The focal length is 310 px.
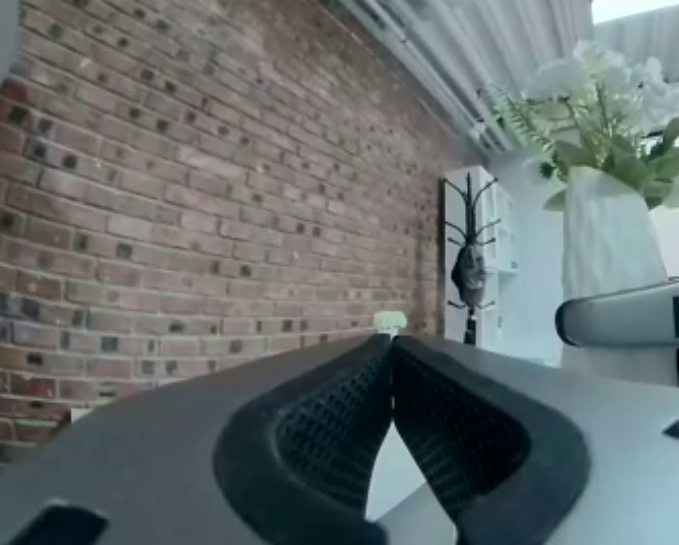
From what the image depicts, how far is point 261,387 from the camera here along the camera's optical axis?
8.1cm

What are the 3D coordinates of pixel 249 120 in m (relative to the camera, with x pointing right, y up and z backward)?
(-0.319, 0.490, -0.937)

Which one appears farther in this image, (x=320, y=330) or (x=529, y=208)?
(x=529, y=208)

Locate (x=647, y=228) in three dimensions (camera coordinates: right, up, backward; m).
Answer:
(0.183, 0.014, -0.131)

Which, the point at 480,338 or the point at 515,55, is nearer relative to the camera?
the point at 480,338

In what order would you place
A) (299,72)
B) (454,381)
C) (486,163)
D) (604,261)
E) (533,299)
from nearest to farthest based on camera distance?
(454,381) → (604,261) → (299,72) → (533,299) → (486,163)

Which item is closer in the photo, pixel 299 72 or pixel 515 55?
pixel 299 72

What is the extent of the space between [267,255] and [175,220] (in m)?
0.319

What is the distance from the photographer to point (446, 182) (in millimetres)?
2052

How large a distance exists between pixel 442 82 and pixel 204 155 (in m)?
1.720

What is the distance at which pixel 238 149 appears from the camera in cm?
92.6

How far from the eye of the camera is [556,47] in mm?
1554

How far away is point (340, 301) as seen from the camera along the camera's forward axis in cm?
130.1

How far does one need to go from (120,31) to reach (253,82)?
456 mm

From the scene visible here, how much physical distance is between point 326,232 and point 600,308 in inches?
44.84

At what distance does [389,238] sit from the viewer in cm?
154.5

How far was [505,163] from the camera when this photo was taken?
264.6 cm

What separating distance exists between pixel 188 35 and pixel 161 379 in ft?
3.268

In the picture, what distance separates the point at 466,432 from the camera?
74 millimetres

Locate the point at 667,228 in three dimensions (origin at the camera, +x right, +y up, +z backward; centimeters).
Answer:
(260.3, 16.1, -165.3)

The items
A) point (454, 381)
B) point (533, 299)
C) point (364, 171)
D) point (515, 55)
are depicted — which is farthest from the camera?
point (533, 299)

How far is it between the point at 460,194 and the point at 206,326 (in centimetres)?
134.8

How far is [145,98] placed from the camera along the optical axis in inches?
27.36
